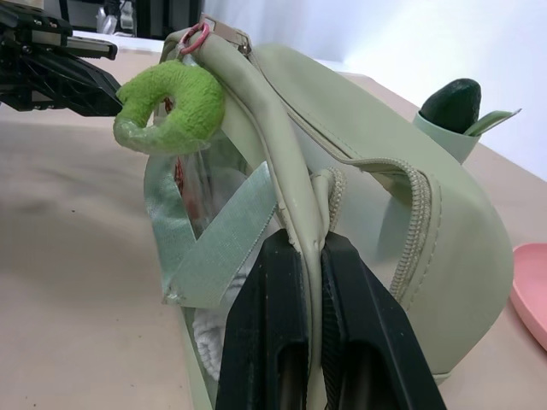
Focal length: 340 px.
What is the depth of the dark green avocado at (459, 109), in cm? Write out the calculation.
True span ≈ 4.9 cm
Endpoints: (440, 90), (473, 123)
Span in the image = sqrt((473 - 440)^2 + (123 - 90)^2) = 47 px
Depth = focal length * true span / span in the image = 340 * 4.9 / 47 = 35.4 cm
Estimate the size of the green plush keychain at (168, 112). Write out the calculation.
True span ≈ 4.6 cm
Endpoints: (168, 61), (168, 154)
Span in the image = 154 - 61 = 93 px
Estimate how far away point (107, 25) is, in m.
1.153
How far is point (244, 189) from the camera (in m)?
0.111
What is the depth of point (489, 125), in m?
0.339
